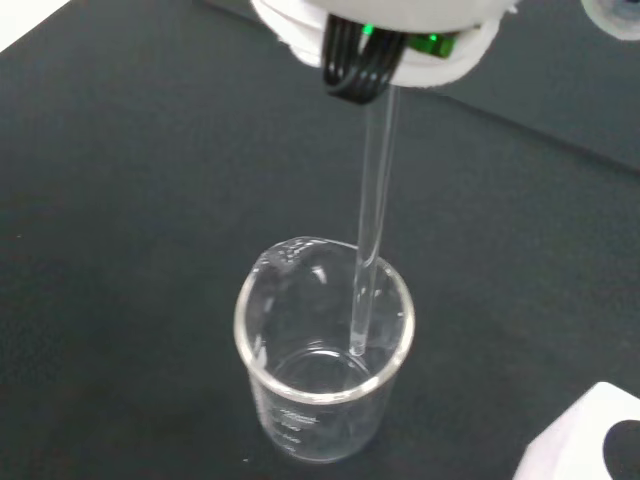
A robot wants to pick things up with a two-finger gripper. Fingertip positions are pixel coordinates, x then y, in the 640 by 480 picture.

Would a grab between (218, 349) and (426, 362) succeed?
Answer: Yes

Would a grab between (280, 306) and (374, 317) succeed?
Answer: No

